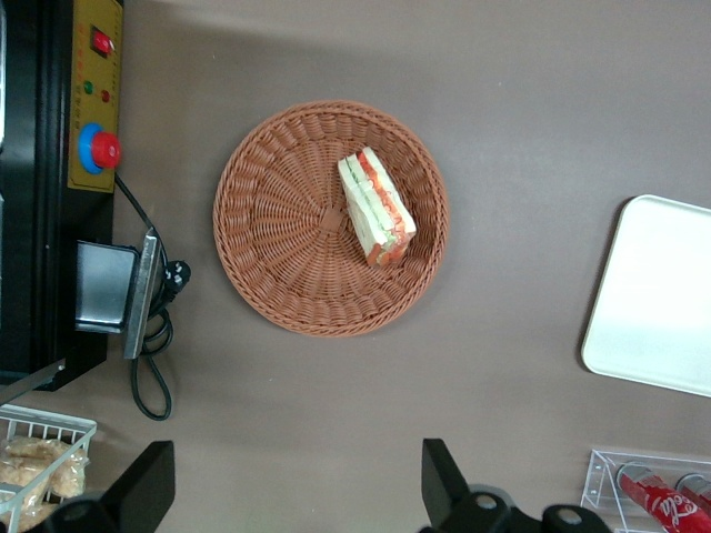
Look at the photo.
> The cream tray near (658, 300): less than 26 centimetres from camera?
No.
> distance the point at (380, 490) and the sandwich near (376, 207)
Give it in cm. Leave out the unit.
42.3
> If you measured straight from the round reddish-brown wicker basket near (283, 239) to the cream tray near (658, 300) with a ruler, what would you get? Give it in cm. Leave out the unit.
54.3
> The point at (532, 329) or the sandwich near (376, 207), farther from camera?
point at (532, 329)
